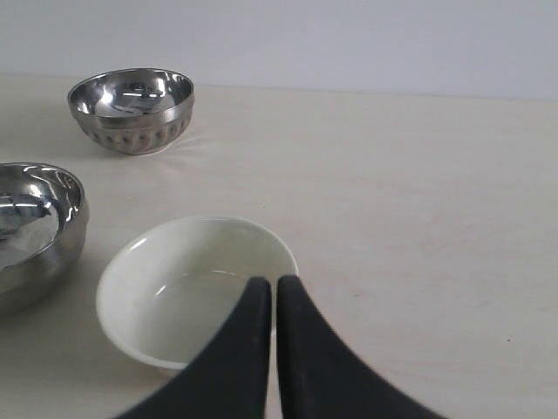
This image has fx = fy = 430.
gripper-closest of the smooth steel bowl near (30, 230) and the white bowl near (191, 286) = the white bowl
